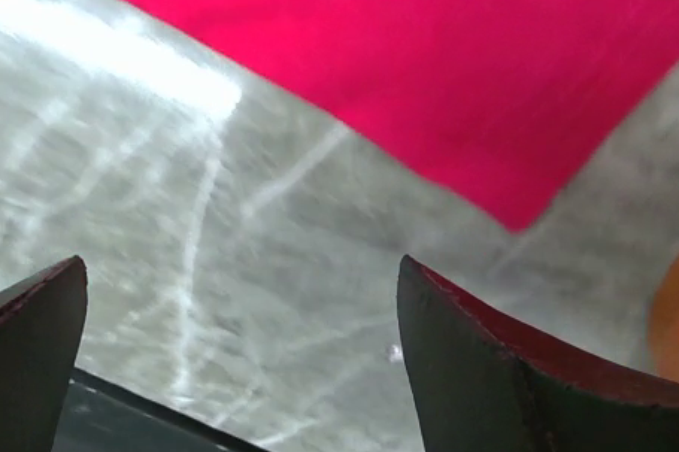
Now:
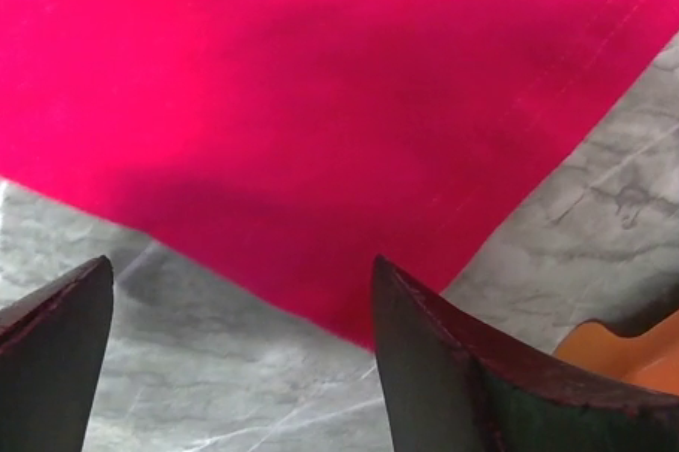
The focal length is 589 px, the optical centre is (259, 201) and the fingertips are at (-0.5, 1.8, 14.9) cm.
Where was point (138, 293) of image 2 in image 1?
[314, 180]
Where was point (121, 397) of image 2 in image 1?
[294, 275]
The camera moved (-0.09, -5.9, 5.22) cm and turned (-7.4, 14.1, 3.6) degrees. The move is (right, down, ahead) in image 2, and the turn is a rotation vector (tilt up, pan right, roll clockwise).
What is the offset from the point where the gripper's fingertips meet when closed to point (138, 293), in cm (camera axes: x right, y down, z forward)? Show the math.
In image 1: (314, 180)
Lens distortion: small
With the camera's turn undone = (314, 180) rotated by (7.4, -14.1, -3.6) degrees = (164, 103)
Disparity in y = 103 - 293 = -190 px
Pixels from centre = 103 - 201 = -98 px
Depth = (focal length * move down - pixels from centre * move ahead) / disparity = (589 * (-5.9) - (-98) * 5.22) / (-190) = (-3475.1 - (-511.56)) / (-190) = -2963.54 / (-190) = 15.6 cm
Right of the camera = (x - centre x) * depth / focal length = (138 - 259) * 15.6 / 589 = -3.2 cm
Down from the camera = (y - centre y) * depth / focal length = (293 - 201) * 15.6 / 589 = 2.4 cm
From the fingertips = (right, down, depth) - fingertips = (-3.2, 2.4, 15.6) - (-0.5, 1.8, 14.9) = (-2.7, 0.6, 0.7) cm
Between the fingers? maybe
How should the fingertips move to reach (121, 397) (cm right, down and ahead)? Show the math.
In image 1: (294, 275)
Lens distortion: small
With the camera's turn undone = (294, 275) rotated by (7.4, -14.1, -3.6) degrees = (150, 201)
Disparity in y = 201 - 397 = -196 px
Pixels from centre = 201 - 201 = 0 px
Depth = (focal length * move down - pixels from centre * move ahead) / disparity = (589 * (-5.9) - 0 * 5.22) / (-196) = (-3475.1 - 0) / (-196) = -3475.1 / (-196) = 17.7 cm
Right of the camera = (x - centre x) * depth / focal length = (121 - 259) * 17.7 / 589 = -4.1 cm
Down from the camera = (y - centre y) * depth / focal length = (397 - 201) * 17.7 / 589 = 5.9 cm
From the fingertips = (right, down, depth) - fingertips = (-4.1, 5.9, 17.7) - (-0.5, 1.8, 14.9) = (-3.6, 4.1, 2.8) cm
Between the fingers? no
